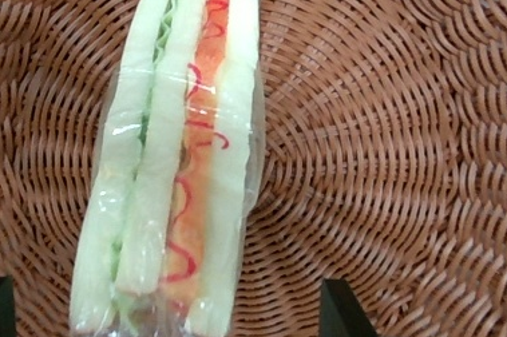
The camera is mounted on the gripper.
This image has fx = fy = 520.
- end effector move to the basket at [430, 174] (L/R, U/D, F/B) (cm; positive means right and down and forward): [+11.9, -1.2, +8.8]
